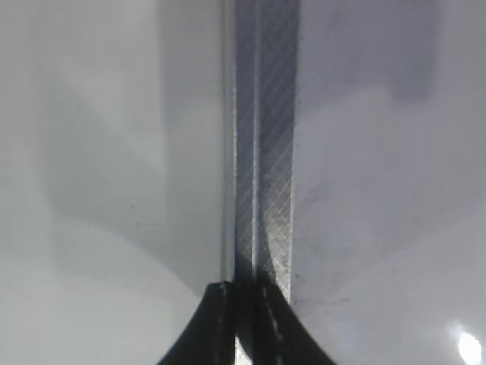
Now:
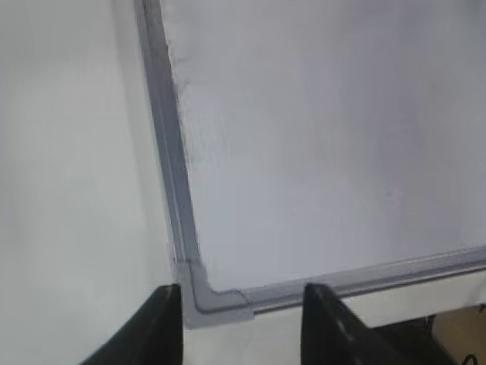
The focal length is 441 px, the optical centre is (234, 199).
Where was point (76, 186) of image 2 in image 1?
out of view
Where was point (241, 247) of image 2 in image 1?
out of view
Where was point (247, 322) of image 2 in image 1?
out of view
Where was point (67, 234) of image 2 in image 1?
out of view
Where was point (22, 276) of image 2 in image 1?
out of view
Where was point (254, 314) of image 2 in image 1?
out of view
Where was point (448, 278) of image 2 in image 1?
out of view
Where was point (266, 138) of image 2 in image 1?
out of view
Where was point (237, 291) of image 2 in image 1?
out of view
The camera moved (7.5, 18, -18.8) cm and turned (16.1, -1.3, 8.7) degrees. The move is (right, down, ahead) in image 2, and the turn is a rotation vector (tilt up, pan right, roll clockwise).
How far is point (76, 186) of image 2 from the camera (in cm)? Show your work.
Match in image 1: out of view, so can't triangulate
Estimated depth ≈ 31.0 cm
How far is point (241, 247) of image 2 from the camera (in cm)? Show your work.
Match in image 1: out of view, so can't triangulate
Estimated depth ≈ 32.1 cm
